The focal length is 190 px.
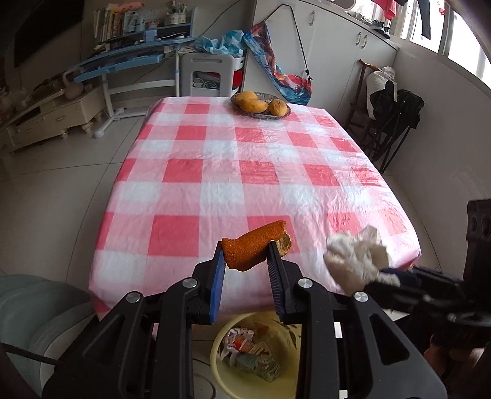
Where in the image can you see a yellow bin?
(221, 361)

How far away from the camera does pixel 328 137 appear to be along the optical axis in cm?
40.3

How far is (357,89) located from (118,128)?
1.850m

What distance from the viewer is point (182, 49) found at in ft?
2.865

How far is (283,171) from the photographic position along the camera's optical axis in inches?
11.66

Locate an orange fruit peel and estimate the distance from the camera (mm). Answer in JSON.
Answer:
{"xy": [252, 244], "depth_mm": 116}

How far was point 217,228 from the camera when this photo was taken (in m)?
0.213

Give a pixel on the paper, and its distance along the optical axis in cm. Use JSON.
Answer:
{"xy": [355, 257], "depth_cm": 10.8}

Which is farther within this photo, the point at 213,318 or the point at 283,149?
the point at 283,149

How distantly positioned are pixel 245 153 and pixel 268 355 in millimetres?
504

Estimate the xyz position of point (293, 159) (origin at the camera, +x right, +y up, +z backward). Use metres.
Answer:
(0.088, 0.071, -0.322)

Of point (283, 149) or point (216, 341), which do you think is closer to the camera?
point (216, 341)

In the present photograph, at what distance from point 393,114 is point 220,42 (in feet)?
3.734

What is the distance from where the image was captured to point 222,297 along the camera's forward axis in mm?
161

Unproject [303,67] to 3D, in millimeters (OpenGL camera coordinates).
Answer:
(399, 893, -1009)

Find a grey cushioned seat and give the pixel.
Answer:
(33, 310)

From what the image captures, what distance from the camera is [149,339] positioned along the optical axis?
0.056 meters

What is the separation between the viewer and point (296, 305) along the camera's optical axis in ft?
0.219

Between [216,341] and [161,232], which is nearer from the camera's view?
[161,232]

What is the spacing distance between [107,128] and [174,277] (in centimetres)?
146.3

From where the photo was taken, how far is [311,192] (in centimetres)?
27.3
